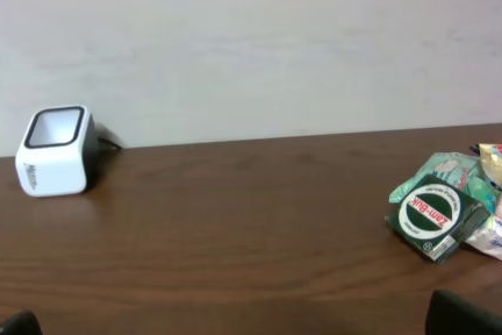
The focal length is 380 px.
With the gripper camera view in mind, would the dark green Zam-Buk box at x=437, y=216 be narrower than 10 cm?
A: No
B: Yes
B
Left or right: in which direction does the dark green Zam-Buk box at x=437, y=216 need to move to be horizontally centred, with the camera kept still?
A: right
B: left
B
